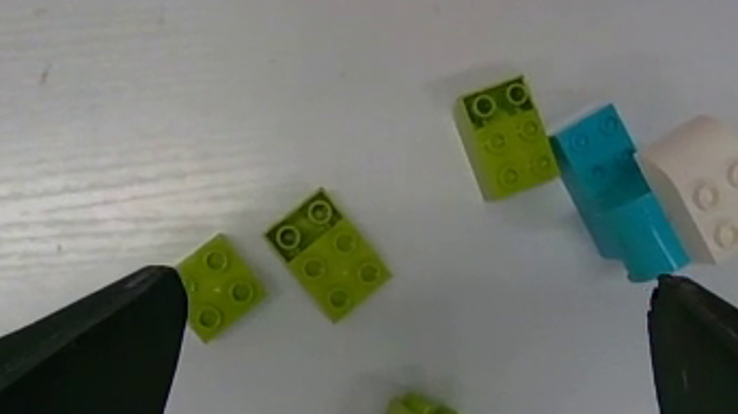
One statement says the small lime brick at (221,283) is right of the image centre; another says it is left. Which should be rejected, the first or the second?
the first
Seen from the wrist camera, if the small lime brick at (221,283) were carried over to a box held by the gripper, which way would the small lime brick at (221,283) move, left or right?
right
